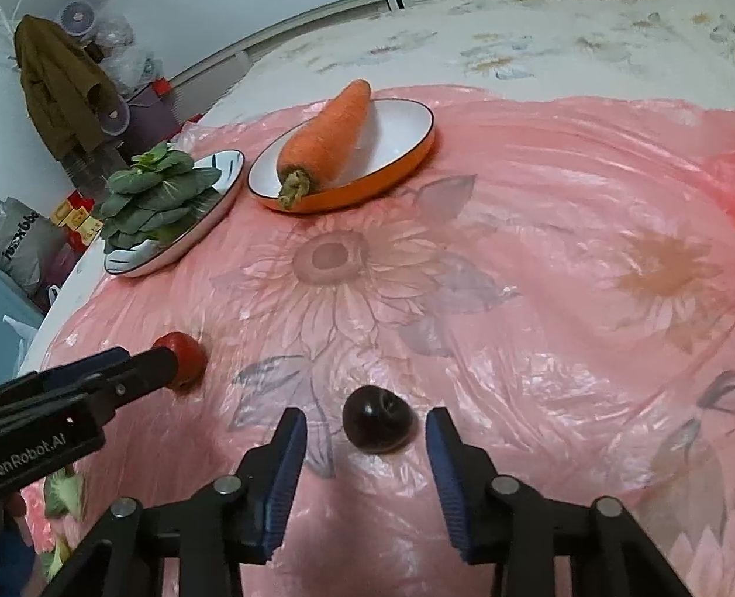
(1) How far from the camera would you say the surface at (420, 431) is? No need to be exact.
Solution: 6 inches
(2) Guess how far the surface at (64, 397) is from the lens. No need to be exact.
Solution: 3 inches
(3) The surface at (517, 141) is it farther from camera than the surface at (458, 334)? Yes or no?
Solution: yes
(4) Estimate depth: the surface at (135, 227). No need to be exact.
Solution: 10 inches
